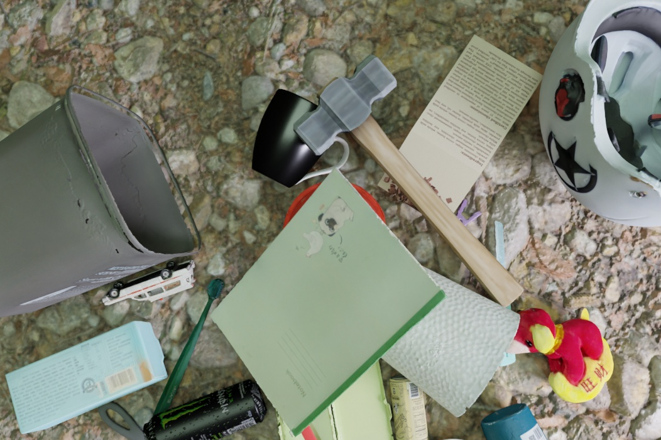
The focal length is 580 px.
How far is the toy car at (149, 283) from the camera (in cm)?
71.4
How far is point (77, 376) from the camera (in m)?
0.668
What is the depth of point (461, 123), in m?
0.663
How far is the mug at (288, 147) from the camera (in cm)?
70.7
